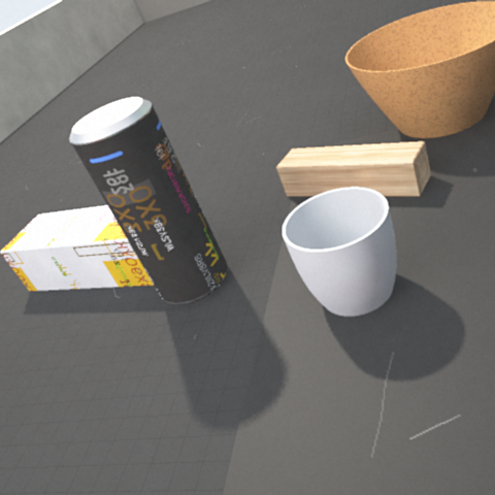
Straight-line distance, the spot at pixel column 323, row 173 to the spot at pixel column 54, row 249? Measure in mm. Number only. 215
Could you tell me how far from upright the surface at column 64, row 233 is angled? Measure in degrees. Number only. 90
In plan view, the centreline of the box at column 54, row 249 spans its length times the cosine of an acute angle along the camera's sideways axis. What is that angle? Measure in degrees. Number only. 20
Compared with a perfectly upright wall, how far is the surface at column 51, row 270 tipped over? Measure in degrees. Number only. 0
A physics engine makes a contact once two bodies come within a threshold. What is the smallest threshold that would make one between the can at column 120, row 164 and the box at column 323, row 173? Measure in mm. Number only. 84
